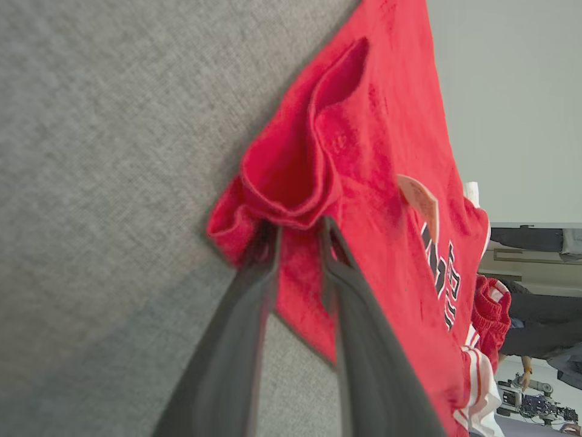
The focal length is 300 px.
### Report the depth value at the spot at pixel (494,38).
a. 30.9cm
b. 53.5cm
b

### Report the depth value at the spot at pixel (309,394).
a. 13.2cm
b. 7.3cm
a

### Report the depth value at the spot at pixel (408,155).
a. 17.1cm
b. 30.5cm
a

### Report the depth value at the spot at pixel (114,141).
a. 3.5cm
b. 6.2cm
b

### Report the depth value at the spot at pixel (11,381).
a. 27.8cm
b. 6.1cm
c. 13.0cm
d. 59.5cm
b

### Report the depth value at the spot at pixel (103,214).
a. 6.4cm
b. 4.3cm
a

